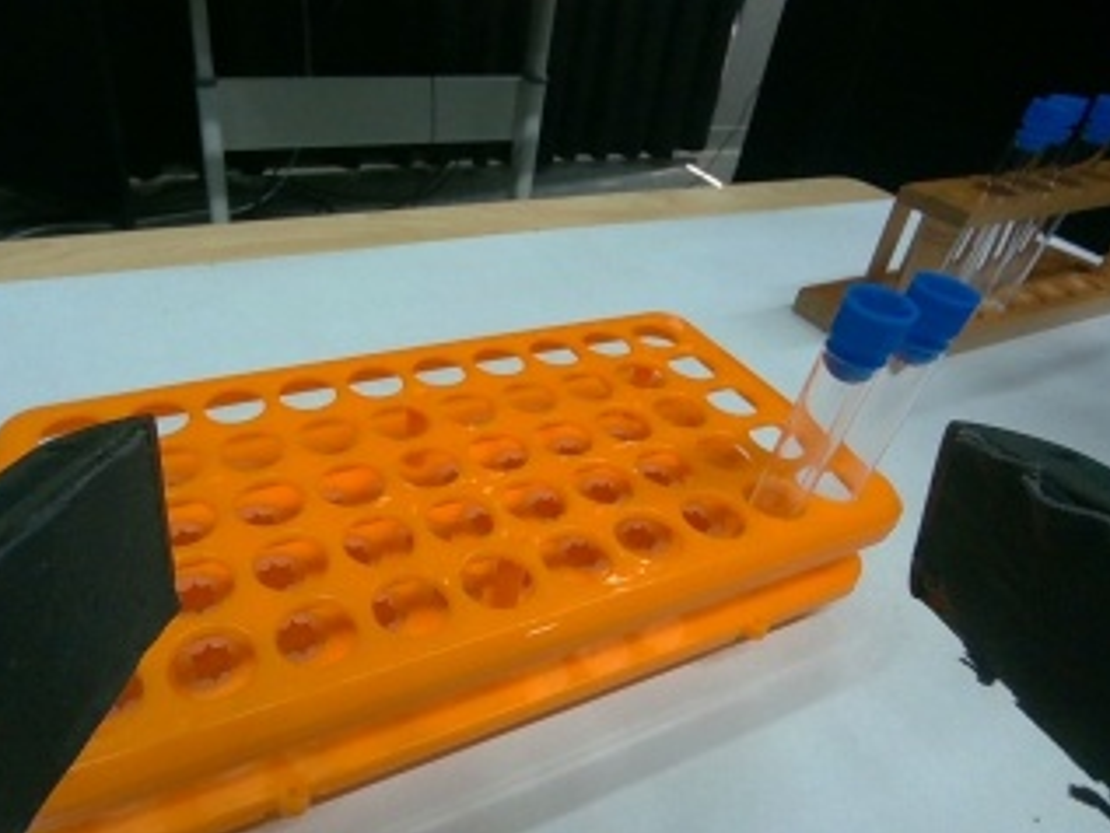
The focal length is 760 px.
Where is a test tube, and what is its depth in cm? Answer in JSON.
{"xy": [880, 313], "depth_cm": 17.4}
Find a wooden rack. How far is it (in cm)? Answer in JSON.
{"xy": [1073, 288], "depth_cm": 46.1}
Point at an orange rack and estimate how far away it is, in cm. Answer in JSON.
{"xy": [470, 537], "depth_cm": 20.1}
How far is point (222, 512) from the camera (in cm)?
19.5
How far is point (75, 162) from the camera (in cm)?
154.7
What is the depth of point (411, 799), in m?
0.19
